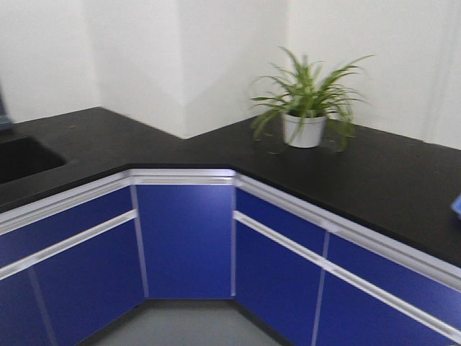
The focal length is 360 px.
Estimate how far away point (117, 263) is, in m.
1.461
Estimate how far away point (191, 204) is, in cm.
137.8
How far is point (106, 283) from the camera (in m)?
1.443
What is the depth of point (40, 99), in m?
1.732
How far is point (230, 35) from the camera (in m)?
1.534
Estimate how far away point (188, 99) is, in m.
1.461
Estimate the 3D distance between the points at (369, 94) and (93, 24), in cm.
129.9
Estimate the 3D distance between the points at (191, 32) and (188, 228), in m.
0.767
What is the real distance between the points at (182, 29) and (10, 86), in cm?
86.2
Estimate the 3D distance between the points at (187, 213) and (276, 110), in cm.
52.3
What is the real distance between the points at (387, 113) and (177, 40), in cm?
92.9
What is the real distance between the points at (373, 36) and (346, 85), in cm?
22.7
